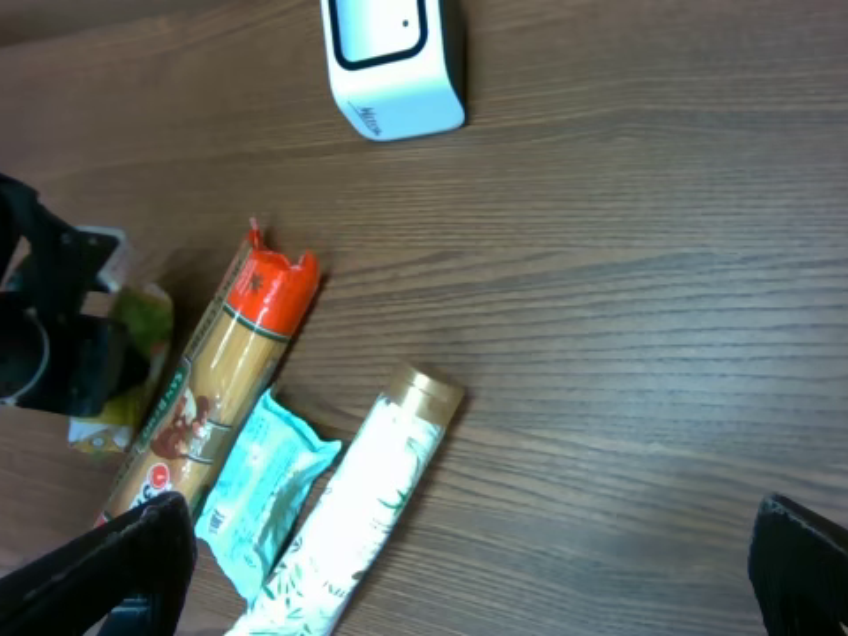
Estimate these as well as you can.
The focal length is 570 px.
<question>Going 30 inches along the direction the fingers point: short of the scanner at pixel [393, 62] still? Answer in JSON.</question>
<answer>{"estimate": false}</answer>
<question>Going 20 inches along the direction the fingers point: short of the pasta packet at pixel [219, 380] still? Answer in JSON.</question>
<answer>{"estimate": false}</answer>
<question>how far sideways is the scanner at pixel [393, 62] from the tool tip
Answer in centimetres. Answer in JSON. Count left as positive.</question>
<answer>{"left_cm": 5.5}</answer>
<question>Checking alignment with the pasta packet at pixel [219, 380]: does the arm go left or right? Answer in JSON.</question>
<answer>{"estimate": "left"}</answer>
